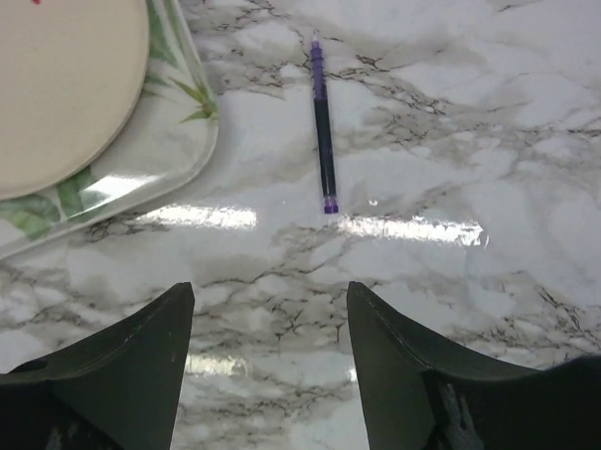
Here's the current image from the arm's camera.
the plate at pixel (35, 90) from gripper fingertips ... 22.8 cm
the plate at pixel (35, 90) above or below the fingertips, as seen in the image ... above
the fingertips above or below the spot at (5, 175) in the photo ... below
